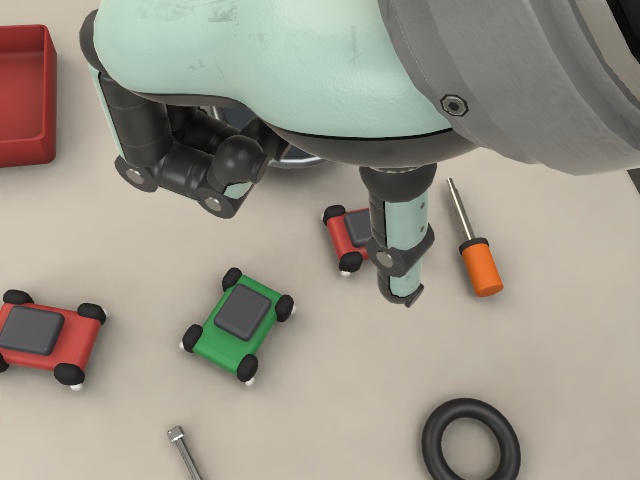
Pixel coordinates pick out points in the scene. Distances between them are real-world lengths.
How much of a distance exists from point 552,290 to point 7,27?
0.516 metres

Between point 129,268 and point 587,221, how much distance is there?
391mm

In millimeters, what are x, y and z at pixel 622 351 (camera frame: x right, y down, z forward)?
(238, 88, 463)

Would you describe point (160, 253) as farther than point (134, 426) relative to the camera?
Yes

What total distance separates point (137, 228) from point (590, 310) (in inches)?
14.60

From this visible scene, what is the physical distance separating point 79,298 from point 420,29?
41.2 cm

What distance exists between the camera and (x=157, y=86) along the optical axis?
0.414ft

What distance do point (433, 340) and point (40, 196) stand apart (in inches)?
13.04

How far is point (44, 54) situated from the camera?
0.502m

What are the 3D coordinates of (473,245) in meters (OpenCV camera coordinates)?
(0.123, 0.004, 0.471)

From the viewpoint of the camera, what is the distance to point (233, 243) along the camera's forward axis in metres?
0.472

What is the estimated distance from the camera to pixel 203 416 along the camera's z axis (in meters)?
0.404

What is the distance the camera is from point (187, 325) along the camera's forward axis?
0.434 m

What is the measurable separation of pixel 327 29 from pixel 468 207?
1.455 ft

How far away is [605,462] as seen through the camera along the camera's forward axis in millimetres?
419

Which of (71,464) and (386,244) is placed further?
(71,464)

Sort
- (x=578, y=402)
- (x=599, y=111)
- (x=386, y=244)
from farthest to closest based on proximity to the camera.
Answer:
1. (x=578, y=402)
2. (x=386, y=244)
3. (x=599, y=111)

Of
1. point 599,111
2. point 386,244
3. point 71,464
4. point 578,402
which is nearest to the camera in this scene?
point 599,111

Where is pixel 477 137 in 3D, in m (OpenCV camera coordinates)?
(0.023, -0.015, 0.085)

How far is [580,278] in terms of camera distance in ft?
1.614

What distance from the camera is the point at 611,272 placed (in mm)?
498

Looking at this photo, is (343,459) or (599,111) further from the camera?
(343,459)

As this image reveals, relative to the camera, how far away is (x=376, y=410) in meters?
0.419
